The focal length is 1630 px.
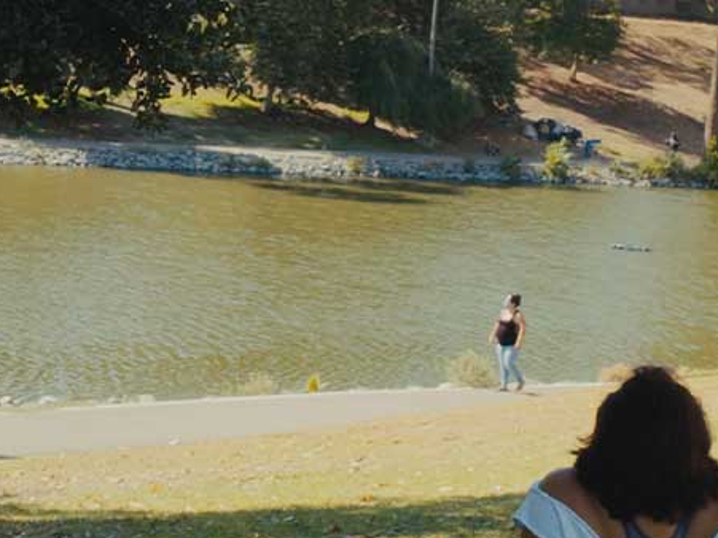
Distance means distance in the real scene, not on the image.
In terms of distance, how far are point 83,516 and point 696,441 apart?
757 cm

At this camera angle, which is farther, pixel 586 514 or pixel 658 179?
pixel 658 179

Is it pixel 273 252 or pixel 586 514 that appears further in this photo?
pixel 273 252

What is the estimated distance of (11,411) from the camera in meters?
20.9

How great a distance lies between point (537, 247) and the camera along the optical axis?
4541cm

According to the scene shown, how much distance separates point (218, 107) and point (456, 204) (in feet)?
55.3

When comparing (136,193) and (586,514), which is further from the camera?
(136,193)

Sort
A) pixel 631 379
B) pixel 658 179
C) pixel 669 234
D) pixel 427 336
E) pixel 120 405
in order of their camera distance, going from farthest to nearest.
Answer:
pixel 658 179 → pixel 669 234 → pixel 427 336 → pixel 120 405 → pixel 631 379

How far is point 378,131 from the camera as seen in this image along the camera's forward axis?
71929 millimetres

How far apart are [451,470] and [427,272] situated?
82.3 feet

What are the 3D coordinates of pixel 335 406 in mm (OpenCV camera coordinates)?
(-309, 1804, 21388)

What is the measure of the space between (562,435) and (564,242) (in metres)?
30.3

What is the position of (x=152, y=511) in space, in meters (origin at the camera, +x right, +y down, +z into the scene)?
(-1.54, 1.81, 12.19)

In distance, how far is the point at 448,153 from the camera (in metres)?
69.9

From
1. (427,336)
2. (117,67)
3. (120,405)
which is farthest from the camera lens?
(427,336)

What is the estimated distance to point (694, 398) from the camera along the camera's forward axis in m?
5.15

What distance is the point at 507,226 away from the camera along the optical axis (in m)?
49.9

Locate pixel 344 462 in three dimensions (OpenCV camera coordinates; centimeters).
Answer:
(-14, 186, 1568)

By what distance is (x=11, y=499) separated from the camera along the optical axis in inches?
521

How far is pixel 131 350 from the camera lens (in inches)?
1123

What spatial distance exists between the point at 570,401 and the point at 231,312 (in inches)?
507

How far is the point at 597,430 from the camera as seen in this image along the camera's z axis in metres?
5.13

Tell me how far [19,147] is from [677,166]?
27.7 m
